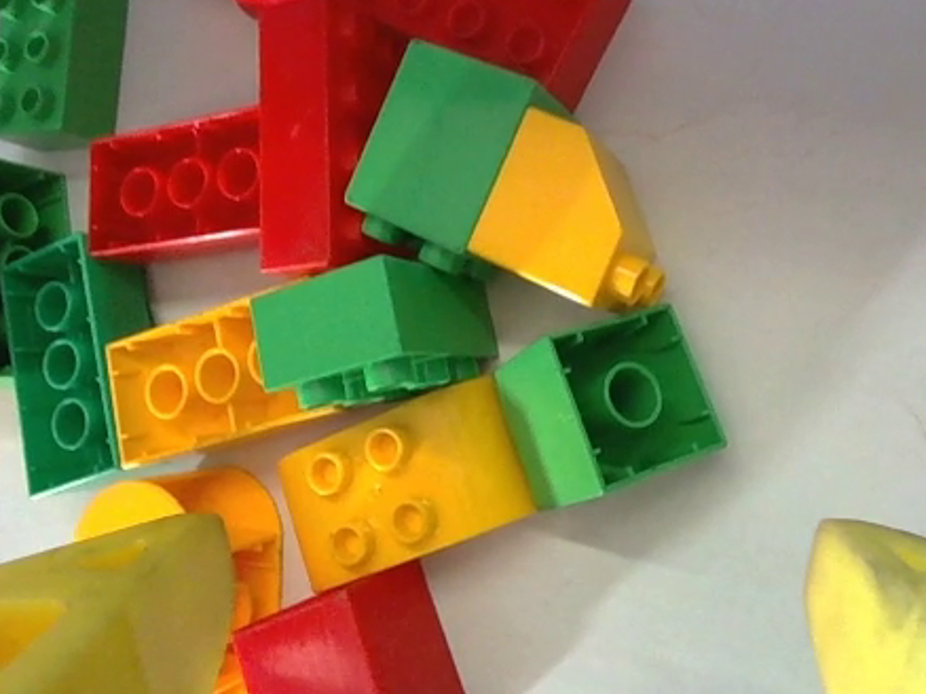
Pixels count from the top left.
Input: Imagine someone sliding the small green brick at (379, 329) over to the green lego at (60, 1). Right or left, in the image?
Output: Left.
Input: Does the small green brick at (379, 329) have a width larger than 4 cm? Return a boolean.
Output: False
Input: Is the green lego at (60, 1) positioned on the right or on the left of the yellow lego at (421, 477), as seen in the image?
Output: Left.
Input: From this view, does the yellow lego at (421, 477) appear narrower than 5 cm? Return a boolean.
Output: True
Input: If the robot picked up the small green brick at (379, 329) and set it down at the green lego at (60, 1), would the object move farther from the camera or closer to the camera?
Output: Farther.
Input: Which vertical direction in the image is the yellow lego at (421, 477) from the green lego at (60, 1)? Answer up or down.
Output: Down.
